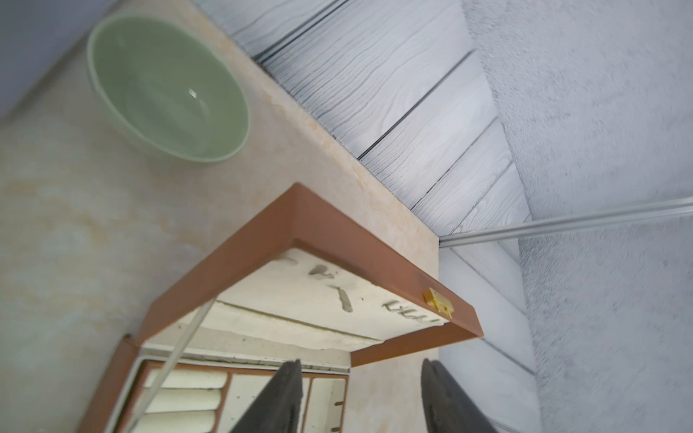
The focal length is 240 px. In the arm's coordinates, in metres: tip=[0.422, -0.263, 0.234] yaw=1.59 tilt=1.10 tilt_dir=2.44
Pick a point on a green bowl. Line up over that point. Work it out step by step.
Green bowl: at (169, 92)
Going straight down, the gripper lands at: (168, 327)
Offset right in the picture ≈ -0.039 m
Offset up in the picture ≈ 0.201 m
Picture right, in the arm's axes = (cos(yaw), sin(yaw)) = (cos(1.59), sin(1.59)) = (-0.019, 1.000)
Picture up, in the arm's axes = (-sin(yaw), cos(yaw)) = (-1.000, -0.019)
Move = offset right * picture right + offset up * picture up = -0.039 * (-0.019, 1.000) + 0.201 * (-1.000, -0.019) = (-0.200, -0.043) m
Goal = tip + move = (0.422, -0.263) + (-0.200, -0.043) = (0.222, -0.306) m
Length of the move = sqrt((-0.200)^2 + (-0.043)^2) = 0.205 m
Lined up already (within 0.02 m)? 0.205 >= 0.02, so no
